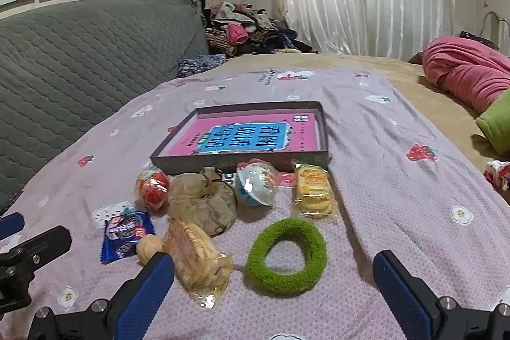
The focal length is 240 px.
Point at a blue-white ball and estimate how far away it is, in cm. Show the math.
Pixel: (256, 187)
Edge pixels: (255, 159), (255, 206)
Size in the image = 206 − 159 = 47 px
True size ≈ 5.6 cm
Depth = focal length × true size / size in the image = 240 × 5.6 / 47 = 28.6 cm
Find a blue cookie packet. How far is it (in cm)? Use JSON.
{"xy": [126, 235], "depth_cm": 24.0}
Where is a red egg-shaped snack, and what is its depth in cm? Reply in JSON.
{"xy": [153, 190], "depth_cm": 27.6}
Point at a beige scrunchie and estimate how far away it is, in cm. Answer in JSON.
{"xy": [203, 200], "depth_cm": 26.4}
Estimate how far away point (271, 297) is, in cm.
18.9
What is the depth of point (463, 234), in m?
0.208
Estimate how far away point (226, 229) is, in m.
0.258
